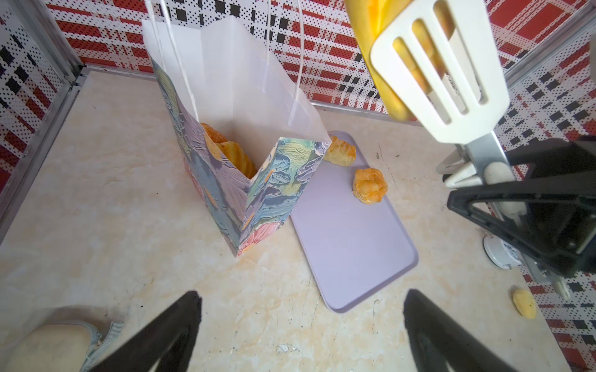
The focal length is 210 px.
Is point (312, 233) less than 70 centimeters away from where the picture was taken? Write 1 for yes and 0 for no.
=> 1
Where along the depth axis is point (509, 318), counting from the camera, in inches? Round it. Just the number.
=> 20
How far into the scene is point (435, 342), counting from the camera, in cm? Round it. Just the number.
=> 7
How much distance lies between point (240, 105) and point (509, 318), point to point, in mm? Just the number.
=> 761
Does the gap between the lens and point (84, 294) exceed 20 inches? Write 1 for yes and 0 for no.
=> 0
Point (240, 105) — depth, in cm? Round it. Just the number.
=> 35
